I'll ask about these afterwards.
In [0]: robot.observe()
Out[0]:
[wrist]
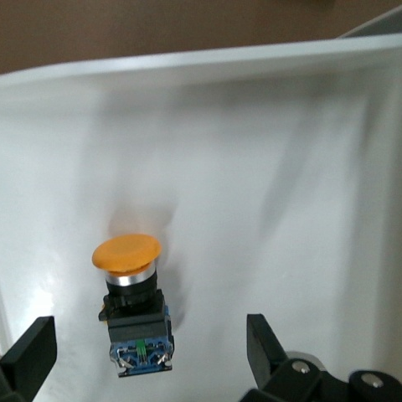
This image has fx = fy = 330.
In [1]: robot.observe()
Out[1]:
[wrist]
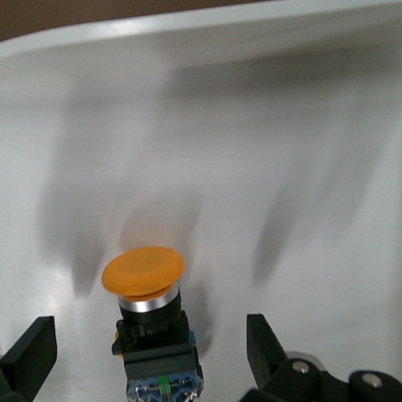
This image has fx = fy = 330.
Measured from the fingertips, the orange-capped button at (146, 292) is 3.8 cm away.
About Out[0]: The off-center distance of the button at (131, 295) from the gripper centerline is 1.1 cm to the left.
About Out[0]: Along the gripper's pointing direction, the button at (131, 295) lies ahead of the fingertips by 0.9 cm.
